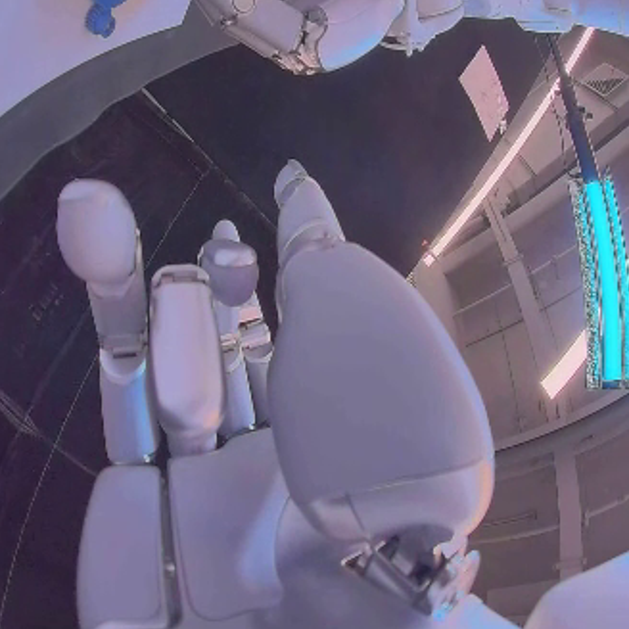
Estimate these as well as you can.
I need the actual distance from point <102, 131> to point <83, 351>, not the on-screen one. Measure in cm. No need to be exact.
51 cm

I need the actual distance from point <470, 200> to point <442, 142>, not the on-screen one. Measure in cm. No need to be exact.
147 cm

I need the actual distance from point <424, 213> to point <171, 190>, not the on-screen one. Measure in cm. No need to be exact.
106 cm

Check whether point <442, 142> lies at a greater depth than point <102, 131>. Yes or no?
yes

Does point <83, 351> fall at a range of less than 30 cm from the camera? Yes or no?
no

What's the depth of point <470, 200> in this frame in cm? No need to be exact.
208 cm

What's the depth of point <171, 190> in this frame in cm? No need to be exact.
72 cm

